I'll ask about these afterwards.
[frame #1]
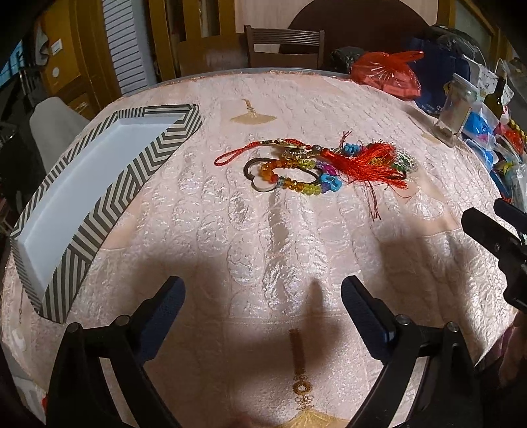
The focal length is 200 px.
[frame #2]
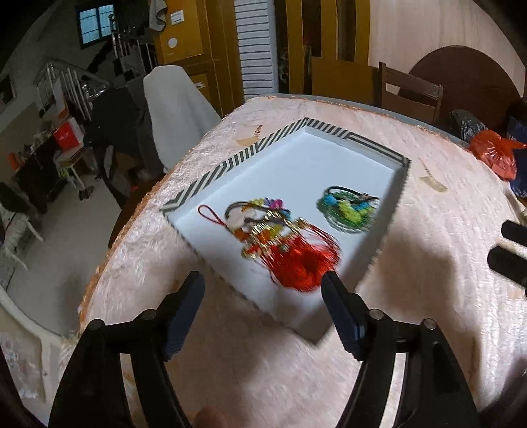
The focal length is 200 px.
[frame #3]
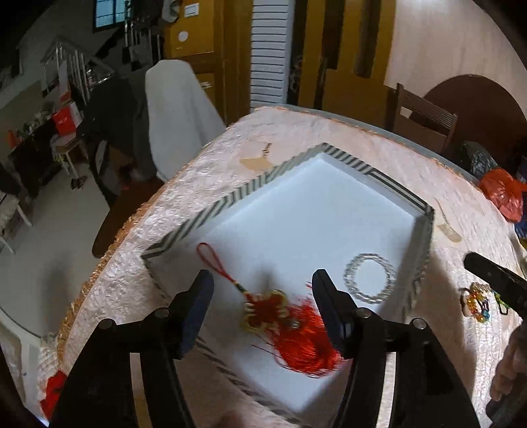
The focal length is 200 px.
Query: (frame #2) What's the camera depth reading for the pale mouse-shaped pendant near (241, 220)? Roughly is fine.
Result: The pale mouse-shaped pendant near (241, 220) sits about 25 cm away.
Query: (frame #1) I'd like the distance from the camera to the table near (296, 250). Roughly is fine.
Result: It's roughly 16 cm from the lens.
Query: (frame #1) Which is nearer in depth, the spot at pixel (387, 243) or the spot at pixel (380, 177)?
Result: That's the spot at pixel (387, 243).
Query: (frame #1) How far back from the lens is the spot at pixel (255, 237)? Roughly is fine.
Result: Somewhere near 17 cm.
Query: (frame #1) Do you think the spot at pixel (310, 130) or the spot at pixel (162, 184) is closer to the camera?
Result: Closer: the spot at pixel (162, 184)
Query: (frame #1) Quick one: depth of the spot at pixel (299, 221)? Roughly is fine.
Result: I'd say 18 cm.
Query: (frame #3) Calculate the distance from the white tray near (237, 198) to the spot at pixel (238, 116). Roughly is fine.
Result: They're about 102 cm apart.
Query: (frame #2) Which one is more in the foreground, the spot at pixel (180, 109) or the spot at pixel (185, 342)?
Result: It's the spot at pixel (185, 342).
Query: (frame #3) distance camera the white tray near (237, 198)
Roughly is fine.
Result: 24 cm from the camera.
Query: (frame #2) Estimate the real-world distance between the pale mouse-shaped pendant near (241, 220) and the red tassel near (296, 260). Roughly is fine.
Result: Around 9 cm.
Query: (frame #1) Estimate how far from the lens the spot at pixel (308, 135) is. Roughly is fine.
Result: 26 cm from the camera.
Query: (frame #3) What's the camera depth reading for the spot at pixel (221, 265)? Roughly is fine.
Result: About 21 cm from the camera.
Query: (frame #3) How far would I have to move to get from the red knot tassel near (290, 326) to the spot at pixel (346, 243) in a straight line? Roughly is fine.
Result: That's roughly 12 cm.
